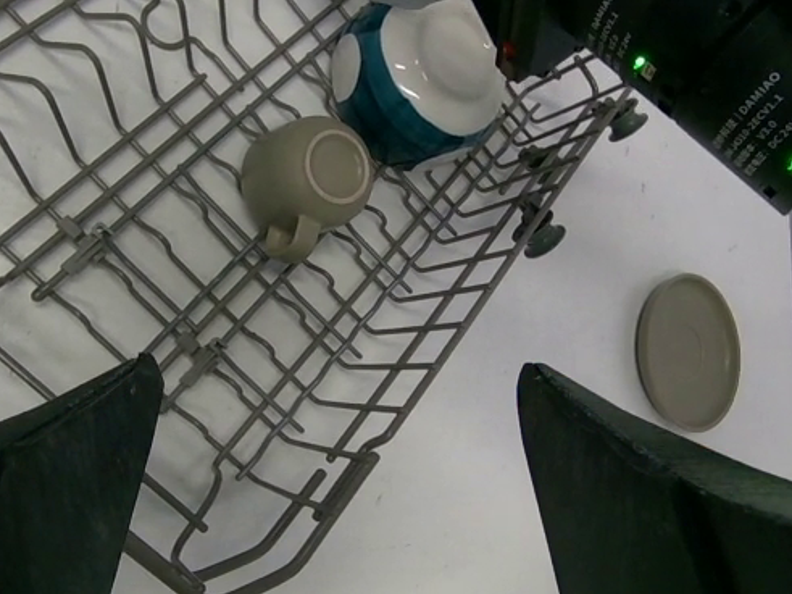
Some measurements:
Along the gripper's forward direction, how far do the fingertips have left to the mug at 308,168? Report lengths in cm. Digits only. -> 17.8
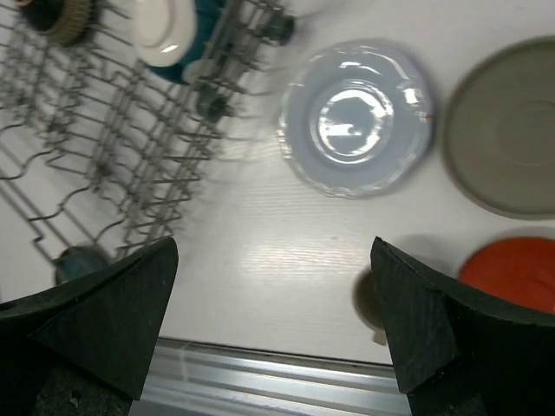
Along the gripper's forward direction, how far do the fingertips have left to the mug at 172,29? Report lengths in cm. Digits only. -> 26.8
